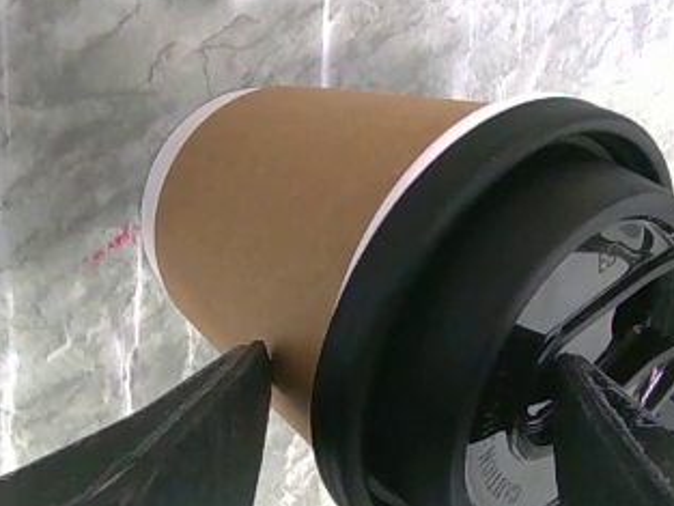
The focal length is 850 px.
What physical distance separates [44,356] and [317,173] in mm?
91

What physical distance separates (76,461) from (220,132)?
0.102m

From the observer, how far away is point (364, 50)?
0.230 m

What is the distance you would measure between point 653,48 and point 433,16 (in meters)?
0.119

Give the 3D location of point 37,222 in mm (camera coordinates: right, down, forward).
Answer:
(-64, -6, 191)

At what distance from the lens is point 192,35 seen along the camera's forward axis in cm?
19.9

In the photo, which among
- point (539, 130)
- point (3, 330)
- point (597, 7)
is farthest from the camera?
point (597, 7)

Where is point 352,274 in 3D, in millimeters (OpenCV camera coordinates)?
(3, 3, 129)

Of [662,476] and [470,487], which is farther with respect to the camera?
[470,487]

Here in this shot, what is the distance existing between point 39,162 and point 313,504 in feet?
0.469

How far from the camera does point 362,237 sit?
0.131 metres

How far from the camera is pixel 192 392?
121 millimetres

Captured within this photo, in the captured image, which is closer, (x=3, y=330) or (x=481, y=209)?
(x=481, y=209)

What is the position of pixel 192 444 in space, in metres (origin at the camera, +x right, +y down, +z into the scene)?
(-0.018, 0.024, 0.107)

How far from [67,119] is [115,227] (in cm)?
2.7

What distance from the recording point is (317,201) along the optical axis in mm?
145

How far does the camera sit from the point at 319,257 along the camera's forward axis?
138 millimetres

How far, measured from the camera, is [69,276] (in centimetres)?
20.0

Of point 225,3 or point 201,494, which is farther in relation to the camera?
point 225,3

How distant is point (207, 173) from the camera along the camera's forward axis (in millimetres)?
179

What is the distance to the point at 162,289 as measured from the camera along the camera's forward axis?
215 mm

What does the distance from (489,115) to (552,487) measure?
6.8cm

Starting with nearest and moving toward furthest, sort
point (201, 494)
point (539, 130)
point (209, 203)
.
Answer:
point (201, 494) < point (539, 130) < point (209, 203)
